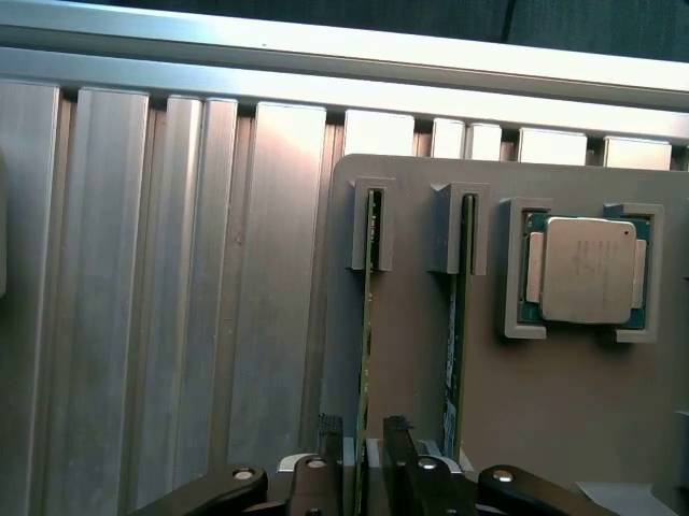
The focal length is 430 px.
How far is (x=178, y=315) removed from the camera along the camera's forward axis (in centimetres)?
19.1

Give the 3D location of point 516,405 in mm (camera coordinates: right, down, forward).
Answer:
(76, 63, 185)

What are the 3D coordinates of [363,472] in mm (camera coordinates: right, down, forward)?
(7, 72, 146)

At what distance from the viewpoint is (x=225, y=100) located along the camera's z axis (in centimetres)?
19.0

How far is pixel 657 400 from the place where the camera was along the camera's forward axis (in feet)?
0.61

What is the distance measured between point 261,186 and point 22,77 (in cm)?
11.6

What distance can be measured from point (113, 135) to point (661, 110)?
0.25m

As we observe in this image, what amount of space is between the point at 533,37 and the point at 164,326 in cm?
117.8

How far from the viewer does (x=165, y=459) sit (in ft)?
0.63

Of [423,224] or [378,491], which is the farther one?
[423,224]

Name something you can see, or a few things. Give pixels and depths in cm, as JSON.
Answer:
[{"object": "grey holder", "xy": [560, 419], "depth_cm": 18.6}, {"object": "slatted counter", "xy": [163, 323], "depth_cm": 19.1}]

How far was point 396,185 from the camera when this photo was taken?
185 millimetres

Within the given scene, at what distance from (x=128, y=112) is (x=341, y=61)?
9.8cm

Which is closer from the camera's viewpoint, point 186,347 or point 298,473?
point 298,473

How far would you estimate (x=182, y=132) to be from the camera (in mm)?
190

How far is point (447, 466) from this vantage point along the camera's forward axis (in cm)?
9.7

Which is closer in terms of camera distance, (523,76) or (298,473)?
(298,473)

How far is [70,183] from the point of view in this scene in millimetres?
188
